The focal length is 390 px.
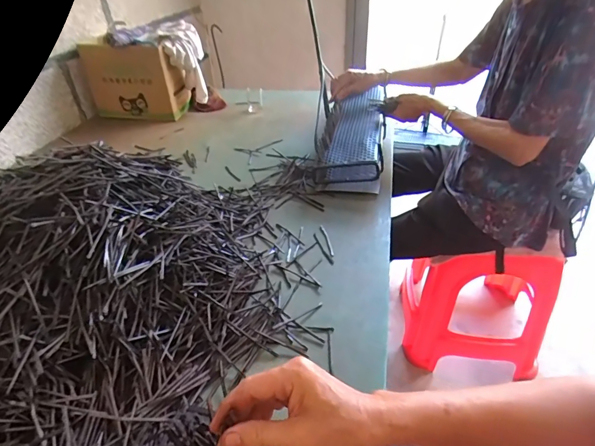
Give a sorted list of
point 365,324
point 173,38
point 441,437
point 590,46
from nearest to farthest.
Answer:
point 441,437 → point 365,324 → point 590,46 → point 173,38

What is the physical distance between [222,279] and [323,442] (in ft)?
1.22

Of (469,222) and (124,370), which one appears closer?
(124,370)

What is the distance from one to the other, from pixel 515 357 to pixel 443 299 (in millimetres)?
287

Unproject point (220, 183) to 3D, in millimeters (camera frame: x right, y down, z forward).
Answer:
(-201, -103, 1014)

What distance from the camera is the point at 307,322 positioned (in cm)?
59.8

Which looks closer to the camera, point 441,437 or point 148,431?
point 441,437

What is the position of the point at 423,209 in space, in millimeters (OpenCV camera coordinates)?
(315, -35, 968)

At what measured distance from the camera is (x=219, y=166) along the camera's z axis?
1.06 metres

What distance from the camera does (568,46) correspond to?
30.59 inches

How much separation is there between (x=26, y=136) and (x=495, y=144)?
4.288 feet

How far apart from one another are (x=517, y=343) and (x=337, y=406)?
1021 mm

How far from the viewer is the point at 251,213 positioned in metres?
0.83

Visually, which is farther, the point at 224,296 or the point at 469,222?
the point at 469,222

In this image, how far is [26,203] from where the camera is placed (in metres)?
0.55

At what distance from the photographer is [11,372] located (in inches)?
18.34

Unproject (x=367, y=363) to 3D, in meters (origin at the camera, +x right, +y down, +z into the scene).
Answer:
(0.101, 0.202, 0.554)

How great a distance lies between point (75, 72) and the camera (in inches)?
51.94

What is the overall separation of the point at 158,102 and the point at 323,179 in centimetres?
76.6

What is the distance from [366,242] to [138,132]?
0.97m

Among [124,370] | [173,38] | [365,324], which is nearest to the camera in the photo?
[124,370]

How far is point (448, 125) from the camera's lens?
90.2 cm

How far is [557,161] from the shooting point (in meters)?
0.81
